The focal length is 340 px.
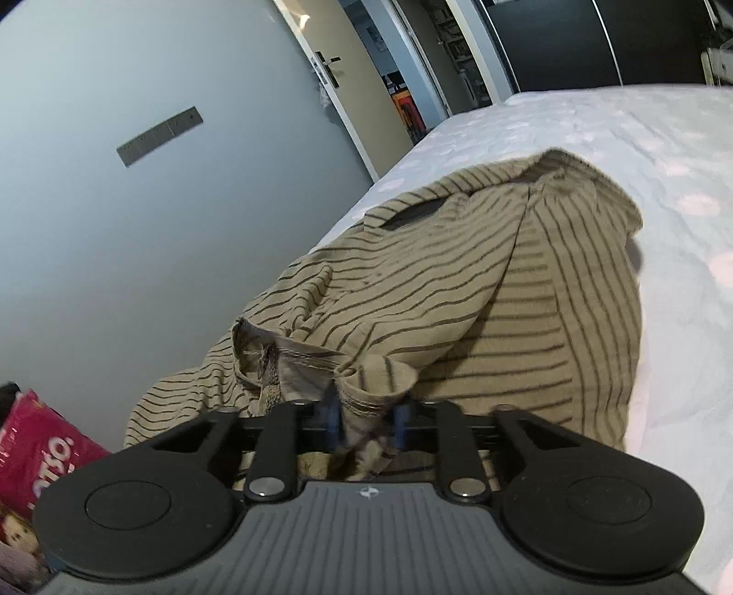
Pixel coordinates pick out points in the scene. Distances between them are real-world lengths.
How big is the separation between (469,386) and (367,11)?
12.432 feet

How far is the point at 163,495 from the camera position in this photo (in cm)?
5.0

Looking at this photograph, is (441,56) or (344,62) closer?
(344,62)

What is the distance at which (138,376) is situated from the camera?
3.292 ft

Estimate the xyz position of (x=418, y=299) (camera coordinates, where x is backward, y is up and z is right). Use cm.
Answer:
(-18.7, 0.4, 2.6)

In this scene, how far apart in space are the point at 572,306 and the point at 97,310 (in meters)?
1.27

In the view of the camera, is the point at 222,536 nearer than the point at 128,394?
Yes

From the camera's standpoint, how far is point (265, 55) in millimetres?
1334

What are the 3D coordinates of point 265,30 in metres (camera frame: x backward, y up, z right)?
(-1.295, 1.431, -0.551)

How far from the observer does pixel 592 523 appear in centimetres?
4.2

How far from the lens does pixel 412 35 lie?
255.9 centimetres

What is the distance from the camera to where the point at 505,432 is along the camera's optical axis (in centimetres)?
8.0

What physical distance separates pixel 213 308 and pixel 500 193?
1.21m

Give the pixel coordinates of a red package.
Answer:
(41,462)

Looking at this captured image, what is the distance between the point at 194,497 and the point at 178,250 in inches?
51.56

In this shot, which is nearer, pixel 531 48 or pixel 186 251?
pixel 186 251

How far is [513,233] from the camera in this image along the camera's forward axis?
0.21 meters

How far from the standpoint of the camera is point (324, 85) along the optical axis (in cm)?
159.0
